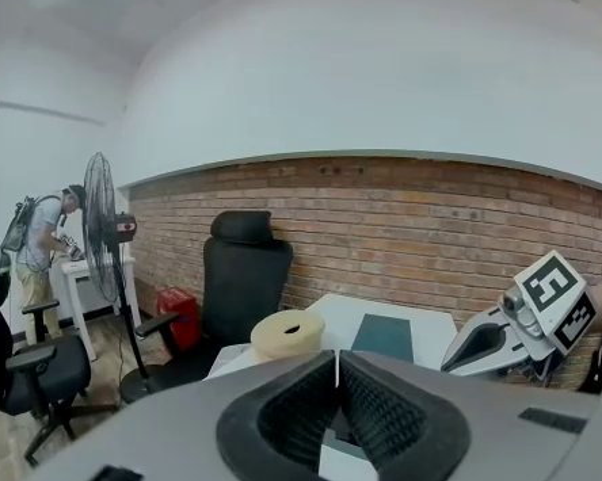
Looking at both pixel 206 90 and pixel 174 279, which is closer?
pixel 206 90

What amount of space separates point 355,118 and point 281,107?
0.401m

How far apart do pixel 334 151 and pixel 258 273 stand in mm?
688

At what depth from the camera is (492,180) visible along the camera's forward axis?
0.656 meters

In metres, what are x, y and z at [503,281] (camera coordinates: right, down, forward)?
(0.913, 0.182, 0.650)

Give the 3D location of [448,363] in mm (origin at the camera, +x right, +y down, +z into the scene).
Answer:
(183, 160, 194)

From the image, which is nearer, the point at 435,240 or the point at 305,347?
the point at 305,347

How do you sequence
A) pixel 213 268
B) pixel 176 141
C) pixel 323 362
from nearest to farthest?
pixel 323 362 → pixel 213 268 → pixel 176 141

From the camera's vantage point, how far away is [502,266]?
0.653m

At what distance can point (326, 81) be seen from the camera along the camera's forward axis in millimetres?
840

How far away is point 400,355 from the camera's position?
0.409m

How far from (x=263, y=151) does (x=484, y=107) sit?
1.033 m

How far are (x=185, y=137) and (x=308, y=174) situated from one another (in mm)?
976

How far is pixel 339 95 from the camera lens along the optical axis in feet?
2.684

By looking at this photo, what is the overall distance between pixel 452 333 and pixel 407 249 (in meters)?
0.413

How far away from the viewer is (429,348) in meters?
0.514

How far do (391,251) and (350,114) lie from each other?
25.63 inches

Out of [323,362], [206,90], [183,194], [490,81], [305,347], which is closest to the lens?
[323,362]

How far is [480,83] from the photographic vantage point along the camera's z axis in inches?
20.96

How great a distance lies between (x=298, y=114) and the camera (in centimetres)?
91.5

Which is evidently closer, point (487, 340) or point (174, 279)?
point (487, 340)

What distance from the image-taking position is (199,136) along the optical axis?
1.234 meters

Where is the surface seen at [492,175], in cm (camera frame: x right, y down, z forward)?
(83.7, -30.7, 65.3)
